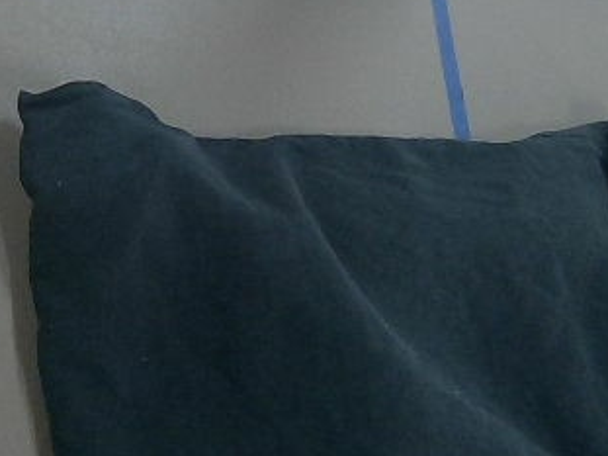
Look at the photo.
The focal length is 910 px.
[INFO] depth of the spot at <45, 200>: 298 mm
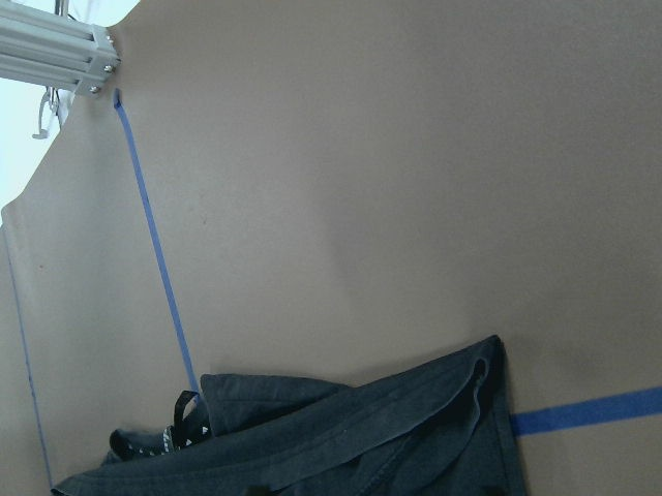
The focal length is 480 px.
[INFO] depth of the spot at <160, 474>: 406 mm
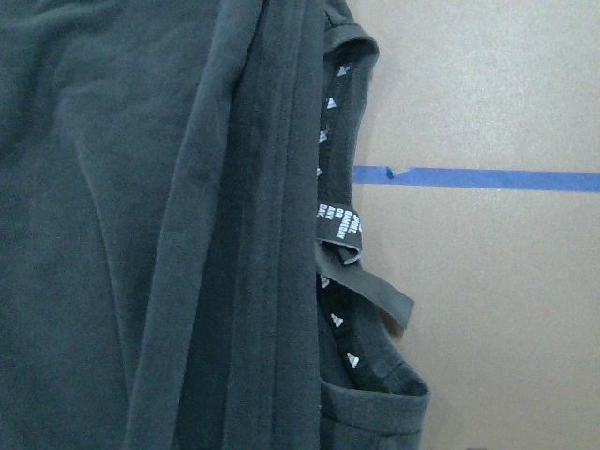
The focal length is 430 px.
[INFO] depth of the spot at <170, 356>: 181 mm
